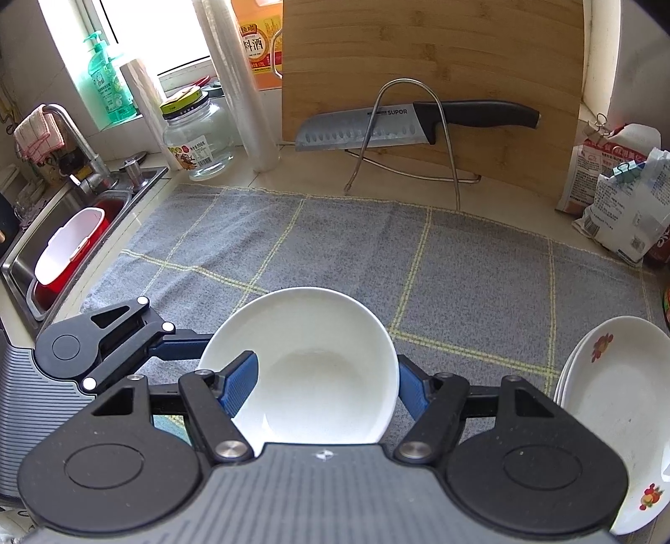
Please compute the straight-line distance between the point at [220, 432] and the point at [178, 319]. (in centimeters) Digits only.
28.4
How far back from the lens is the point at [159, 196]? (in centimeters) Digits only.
49.5
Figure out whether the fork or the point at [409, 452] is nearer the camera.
no fork in view
